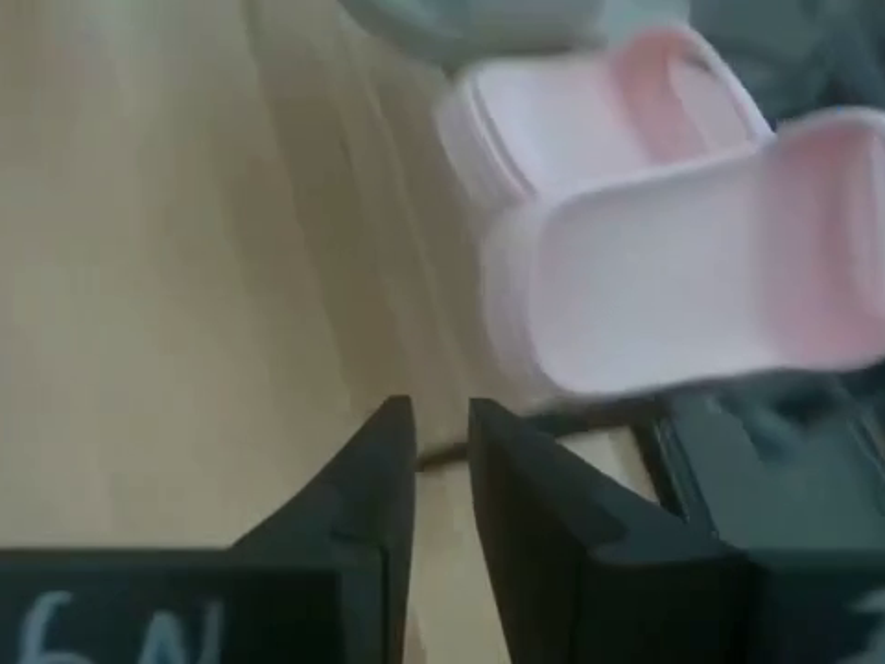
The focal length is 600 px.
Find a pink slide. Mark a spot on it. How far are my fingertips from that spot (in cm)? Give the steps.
Where the fingertips would meet: at (452, 431), depth ≈ 10.9 cm
Pink slide: at (769, 257), depth ≈ 22.3 cm
Forward = object depth − fingertip depth = 22.3 − 10.9 = 11.4 cm
Right of the fingertips ≈ 13.1 cm
Down from the fingertips ≈ -4.6 cm
Total distance = √(forward² + right² + down²) = √(11.4² + 13.1² + (-4.6)²) = 18.0 cm
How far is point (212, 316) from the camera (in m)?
0.33
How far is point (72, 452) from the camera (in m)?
0.28
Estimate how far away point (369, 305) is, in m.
0.39
